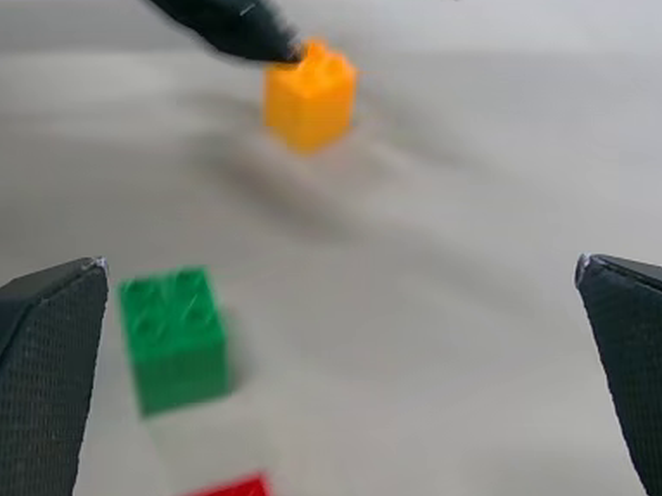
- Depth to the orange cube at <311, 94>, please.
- Around 28.4 centimeters.
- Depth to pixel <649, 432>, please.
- Around 8.8 centimeters.
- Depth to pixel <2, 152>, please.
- Around 29.0 centimeters.
